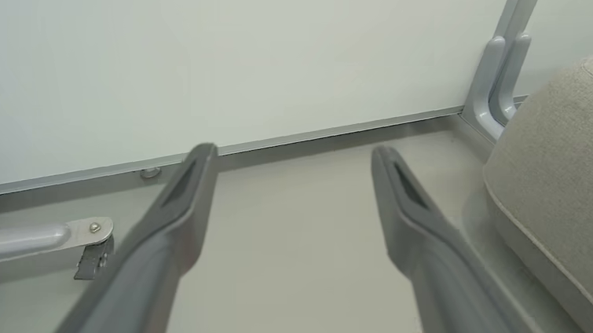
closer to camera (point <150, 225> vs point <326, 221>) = point <150, 225>
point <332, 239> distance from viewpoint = 26 inches
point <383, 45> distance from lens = 25 inches
